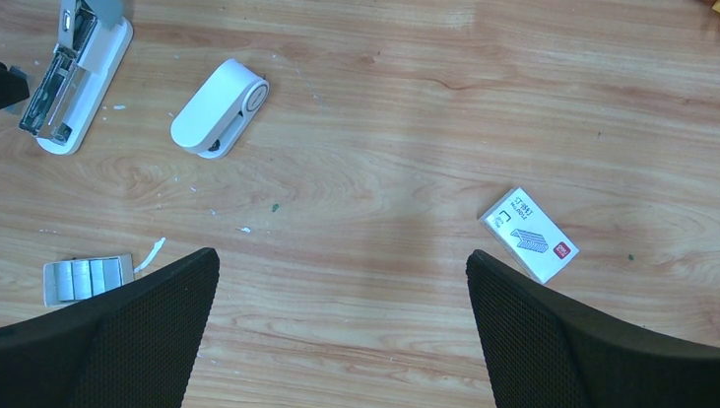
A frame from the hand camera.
Question: Checking: how far is point <256, 182> from the red label near <561, 250>?
Answer: Close to 20.1cm.

Question: Estimate how far from the lens the red label near <561, 250> is.
Answer: The red label near <561, 250> sits about 25.9cm away.

Question: Is point <255, 277> nearer than 40cm to the camera or not?
Answer: yes

Question: Any idea how far the flat grey ribbed staple block near <87, 276> is from point <32, 361>?
Answer: approx 26.5cm

Question: Who is nearer to the camera, point <402, 100> or point <32, 361>?
Answer: Looks like point <32, 361>.

Question: Report the point-to-point distance between point <214, 228> and point <664, 331>.
Answer: Around 30.4cm, point to point.

Question: Range to the flat grey ribbed staple block near <87, 276>?
Answer: I'd estimate 29.0cm.

Question: Need depth of point <256, 182> from the camera.
Answer: 28.8cm or so.

